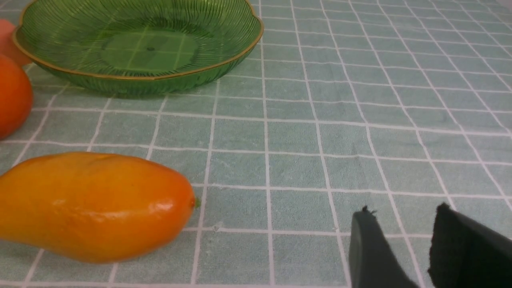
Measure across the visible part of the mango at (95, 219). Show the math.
Real size ≈ 6.3 cm
Endpoints: (93, 262), (100, 153)
Size in pixels = √((100 - 93)² + (262 - 153)²) = 109 px
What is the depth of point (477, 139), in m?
0.341
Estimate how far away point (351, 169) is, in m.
0.298
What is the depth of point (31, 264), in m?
0.217
